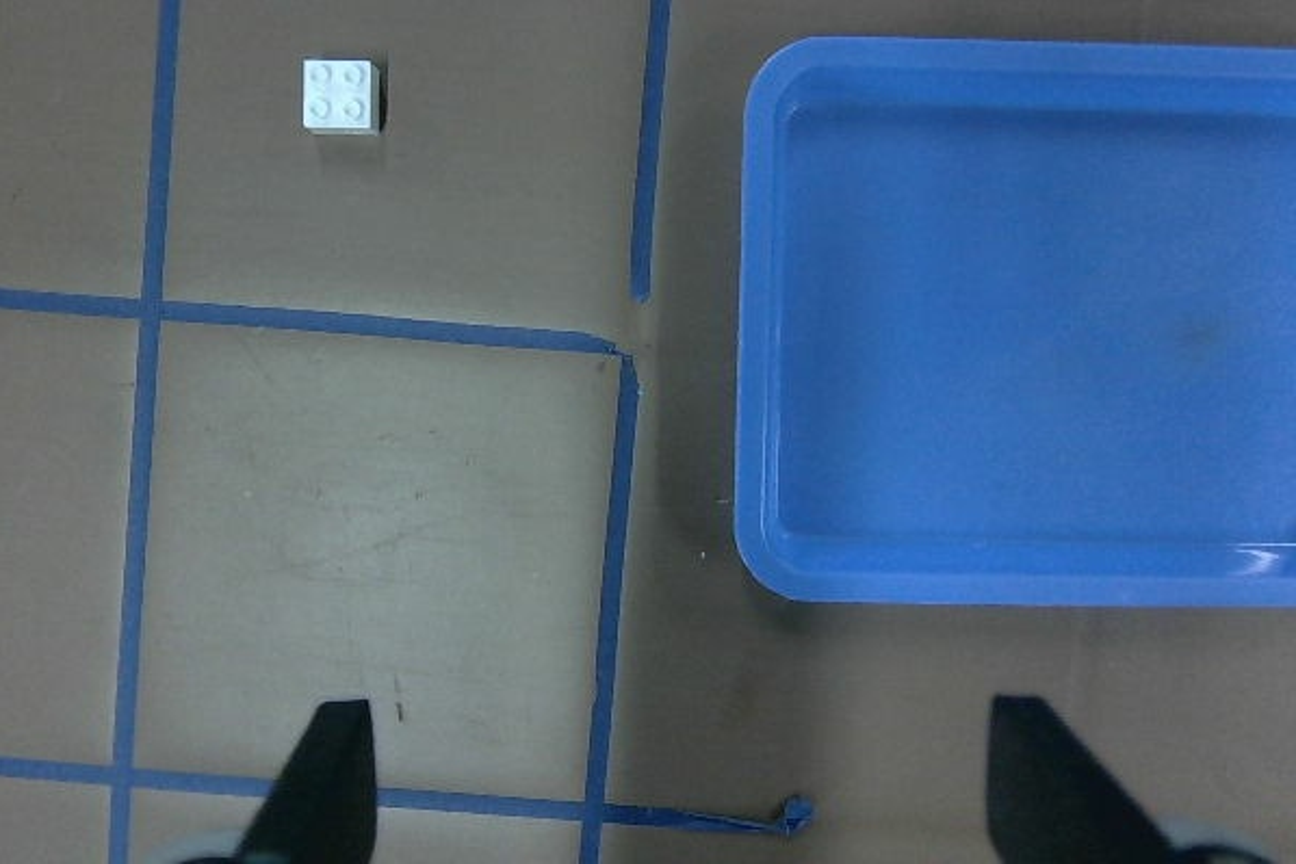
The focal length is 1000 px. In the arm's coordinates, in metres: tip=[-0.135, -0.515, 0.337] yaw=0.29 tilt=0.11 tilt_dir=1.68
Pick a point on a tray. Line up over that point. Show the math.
Tray: at (1037, 323)
Spot straight below the gripper: (625, 459)
Error right in the image ≈ 0.207 m
Error up in the image ≈ 0.065 m
Image right, in the arm's axes = (cos(yaw), sin(yaw)) = (cos(0.29), sin(0.29)) = (0.958, 0.286)
Image up, in the arm's axes = (-sin(yaw), cos(yaw)) = (-0.286, 0.958)
Move = error right * image right + error up * image up = 0.207 * (0.958, 0.286) + 0.065 * (-0.286, 0.958) = (0.180, 0.121) m
Target = tip + move = (-0.135, -0.515) + (0.180, 0.121) = (0.045, -0.394) m
Distance to move = sqrt(0.180^2 + 0.121^2) = 0.217 m
Lined up before the move (within 0.02 m)? 0.217 >= 0.02, so no
